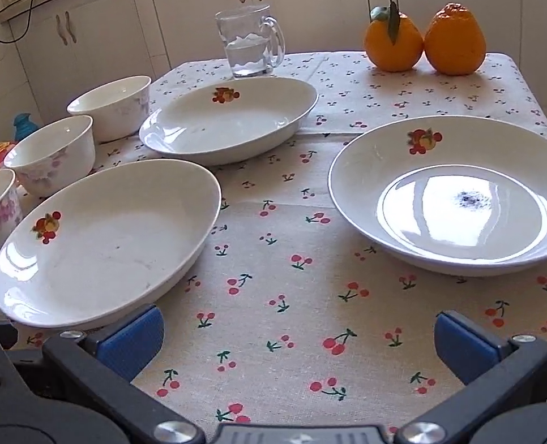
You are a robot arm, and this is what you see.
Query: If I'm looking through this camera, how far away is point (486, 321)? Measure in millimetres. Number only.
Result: 196
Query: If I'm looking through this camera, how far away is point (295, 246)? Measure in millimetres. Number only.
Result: 274
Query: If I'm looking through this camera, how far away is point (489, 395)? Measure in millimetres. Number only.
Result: 61
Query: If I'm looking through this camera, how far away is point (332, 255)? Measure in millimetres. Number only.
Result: 261
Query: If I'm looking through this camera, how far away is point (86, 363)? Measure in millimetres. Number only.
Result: 75
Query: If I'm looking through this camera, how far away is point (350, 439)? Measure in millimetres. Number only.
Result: 52
